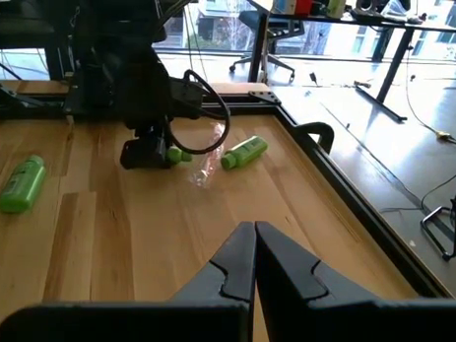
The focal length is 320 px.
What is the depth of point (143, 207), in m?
0.43
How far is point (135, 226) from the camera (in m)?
0.41
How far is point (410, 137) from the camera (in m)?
2.69
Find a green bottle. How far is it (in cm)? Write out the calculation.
Location: (19, 195)
Opposite edges: (10, 178), (37, 194)
Apparent size = √((37 − 10)² + (194 − 178)²) = 31 px
Real size ≈ 4.1 cm
Distance from the camera = focal length × real size ÷ apparent size = 320 × 4.1 ÷ 31 = 42.3 cm
